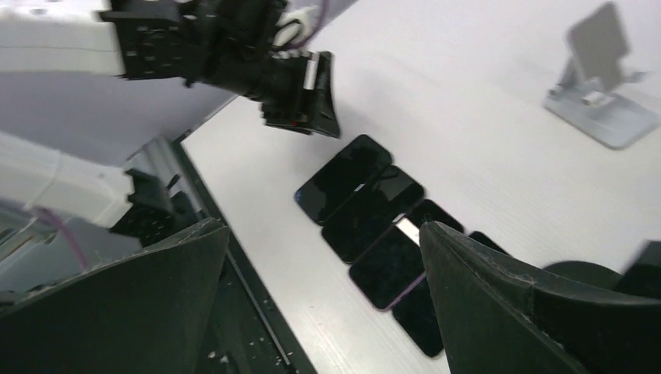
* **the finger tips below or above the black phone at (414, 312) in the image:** above
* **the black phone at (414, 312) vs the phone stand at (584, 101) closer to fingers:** the black phone
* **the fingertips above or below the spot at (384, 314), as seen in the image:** above
